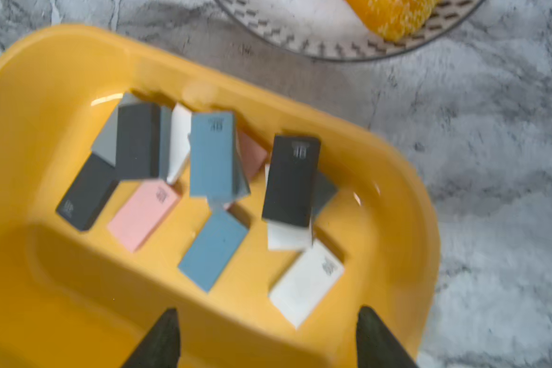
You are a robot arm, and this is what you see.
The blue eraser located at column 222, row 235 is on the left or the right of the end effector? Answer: Left
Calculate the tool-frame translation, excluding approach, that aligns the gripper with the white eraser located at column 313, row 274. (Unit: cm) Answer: 2.5 cm right, then 5.9 cm down
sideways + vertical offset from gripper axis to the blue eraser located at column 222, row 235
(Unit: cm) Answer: 3.1 cm left, then 4.5 cm down
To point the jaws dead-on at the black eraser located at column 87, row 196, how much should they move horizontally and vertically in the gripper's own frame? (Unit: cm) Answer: 12.3 cm left, then 3.3 cm down
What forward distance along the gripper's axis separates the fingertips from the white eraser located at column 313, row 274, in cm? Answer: About 7.7 cm
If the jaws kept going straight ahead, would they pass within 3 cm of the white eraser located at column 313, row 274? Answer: No
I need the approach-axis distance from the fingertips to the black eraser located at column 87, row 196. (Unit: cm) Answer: About 11.3 cm
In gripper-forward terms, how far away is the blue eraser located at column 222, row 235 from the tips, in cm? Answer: About 9.2 cm
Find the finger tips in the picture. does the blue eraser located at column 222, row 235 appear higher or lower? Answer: Higher
